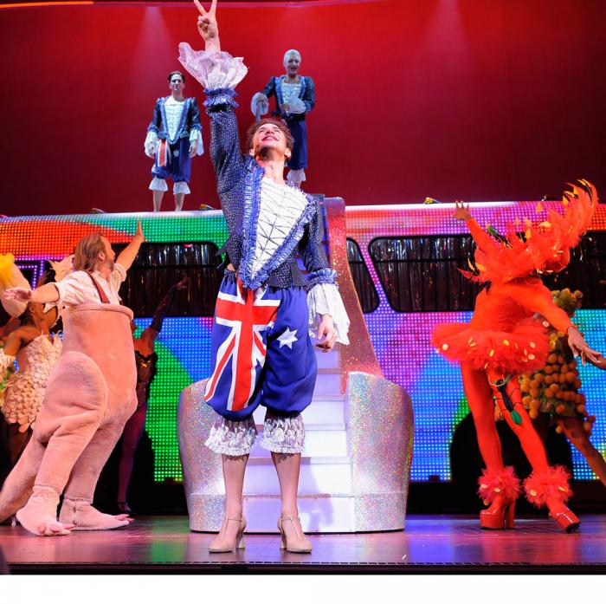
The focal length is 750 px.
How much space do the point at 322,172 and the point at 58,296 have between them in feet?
20.1

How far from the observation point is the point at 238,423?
293 centimetres

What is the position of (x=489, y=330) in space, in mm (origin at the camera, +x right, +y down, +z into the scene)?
(1040, 159, 4156)

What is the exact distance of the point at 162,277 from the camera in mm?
6027

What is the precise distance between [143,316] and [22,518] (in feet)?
8.06

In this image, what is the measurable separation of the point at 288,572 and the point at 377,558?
377mm

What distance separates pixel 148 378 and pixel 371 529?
2526 millimetres

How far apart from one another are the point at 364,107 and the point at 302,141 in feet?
8.62

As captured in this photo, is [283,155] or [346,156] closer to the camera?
[283,155]

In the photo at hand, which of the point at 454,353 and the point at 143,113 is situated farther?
the point at 143,113

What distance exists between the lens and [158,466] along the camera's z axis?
5.63 metres

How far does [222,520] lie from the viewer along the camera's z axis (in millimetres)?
3793

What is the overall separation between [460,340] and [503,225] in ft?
7.14

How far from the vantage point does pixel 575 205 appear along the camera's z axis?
13.5 feet

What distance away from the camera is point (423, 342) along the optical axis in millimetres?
5754

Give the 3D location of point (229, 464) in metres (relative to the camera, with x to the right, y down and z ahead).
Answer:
(-0.29, 0.63, 2.91)

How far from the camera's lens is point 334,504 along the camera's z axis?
145 inches

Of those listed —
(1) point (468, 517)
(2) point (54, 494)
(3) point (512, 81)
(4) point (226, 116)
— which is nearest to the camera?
(4) point (226, 116)

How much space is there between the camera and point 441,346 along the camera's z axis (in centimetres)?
430

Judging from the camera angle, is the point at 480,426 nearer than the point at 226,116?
No

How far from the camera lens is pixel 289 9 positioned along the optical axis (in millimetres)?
9797

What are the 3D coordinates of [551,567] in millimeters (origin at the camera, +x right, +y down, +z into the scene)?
(777, 827, 2328)

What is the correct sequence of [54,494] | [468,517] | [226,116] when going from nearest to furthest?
1. [226,116]
2. [54,494]
3. [468,517]
